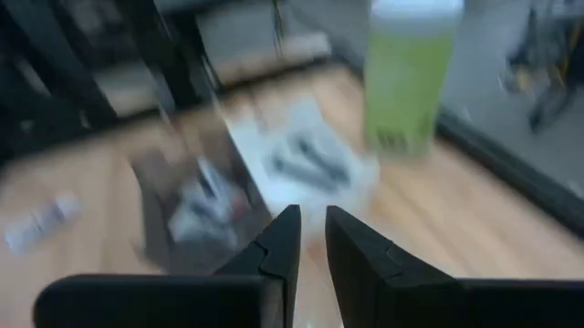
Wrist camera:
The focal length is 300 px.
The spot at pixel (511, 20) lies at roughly 277 centimeters from the camera.
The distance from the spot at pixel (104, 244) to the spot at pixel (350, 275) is 42 centimeters.
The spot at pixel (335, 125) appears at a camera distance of 53 centimeters.
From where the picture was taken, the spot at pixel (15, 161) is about 56 centimeters away.
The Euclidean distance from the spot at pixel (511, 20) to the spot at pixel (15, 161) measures 370 centimeters.
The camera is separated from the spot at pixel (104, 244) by 40 centimeters.
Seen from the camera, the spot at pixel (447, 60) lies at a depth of 36 centimeters.
